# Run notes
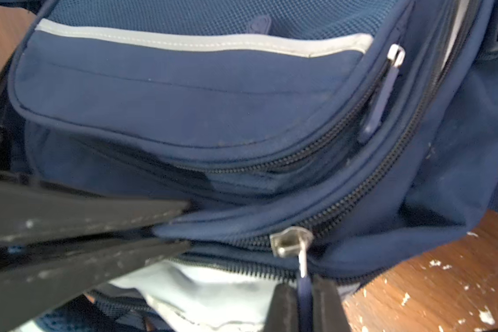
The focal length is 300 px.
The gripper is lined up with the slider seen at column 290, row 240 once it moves 0.1 cm to the right and 0.8 cm up.
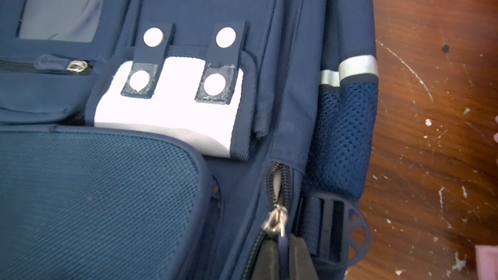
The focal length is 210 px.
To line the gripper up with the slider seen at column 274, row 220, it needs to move 0.2 cm to the right.
